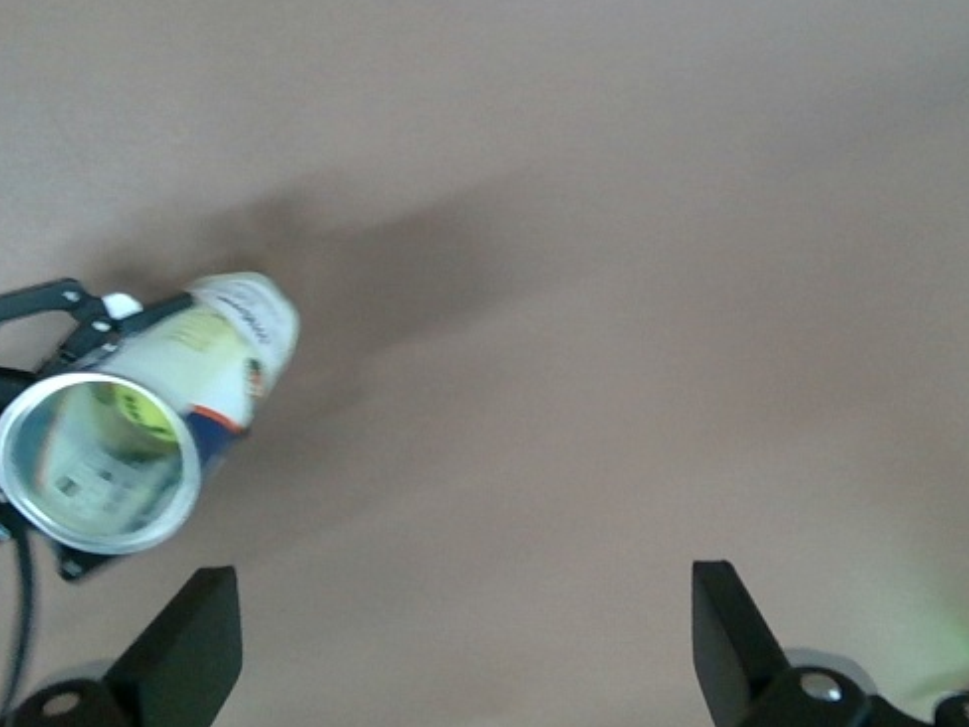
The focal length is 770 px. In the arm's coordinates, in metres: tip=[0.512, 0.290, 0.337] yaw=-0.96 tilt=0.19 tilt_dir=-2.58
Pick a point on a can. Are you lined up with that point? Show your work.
Can: pixel (136, 414)
Where the gripper would land: (499, 228)
Gap right in the picture ~ -0.154 m
Gap up in the picture ~ -0.040 m
Picture right, in the arm's axes = (cos(yaw), sin(yaw)) = (cos(-0.96), sin(-0.96)) = (0.574, -0.819)
Picture up, in the arm's axes = (-sin(yaw), cos(yaw)) = (0.819, 0.574)
Move = gap right * picture right + gap up * picture up = -0.154 * (0.574, -0.819) + (-0.040) * (0.819, 0.574) = (-0.121, 0.103) m
Goal = tip + move = (0.512, 0.290) + (-0.121, 0.103) = (0.391, 0.393) m
Distance to move = sqrt((-0.121)**2 + 0.103**2) = 0.159 m
Lined up (within 0.02 m)? 0.159 >= 0.02, so no
